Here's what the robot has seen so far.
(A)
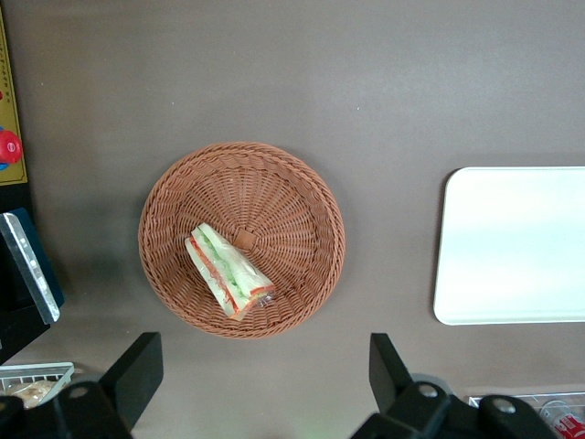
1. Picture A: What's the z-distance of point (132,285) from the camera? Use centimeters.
57.3cm
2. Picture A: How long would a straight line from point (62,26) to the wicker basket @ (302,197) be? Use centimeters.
40.3cm
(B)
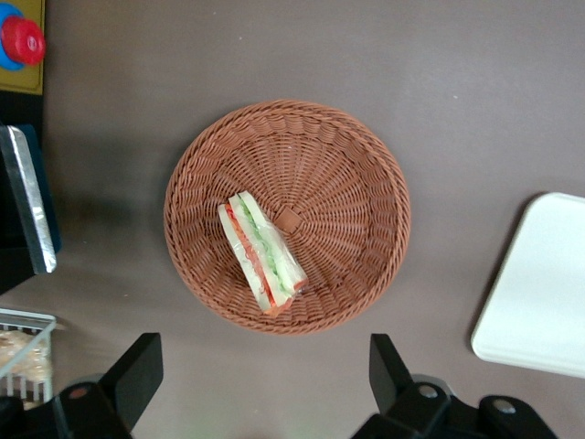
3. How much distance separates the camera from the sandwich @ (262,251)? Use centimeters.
40.1cm
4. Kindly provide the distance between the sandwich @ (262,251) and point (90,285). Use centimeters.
28.0cm
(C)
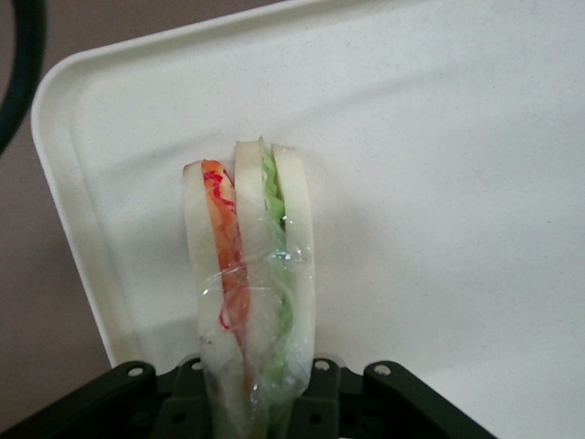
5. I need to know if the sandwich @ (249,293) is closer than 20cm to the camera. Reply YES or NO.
YES
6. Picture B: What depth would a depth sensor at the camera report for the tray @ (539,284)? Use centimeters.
51.1cm
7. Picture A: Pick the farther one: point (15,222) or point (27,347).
point (27,347)
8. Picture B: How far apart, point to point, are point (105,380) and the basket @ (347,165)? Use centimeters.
37.7cm
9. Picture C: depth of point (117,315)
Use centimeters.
18.4cm
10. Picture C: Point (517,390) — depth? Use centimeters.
19.1cm
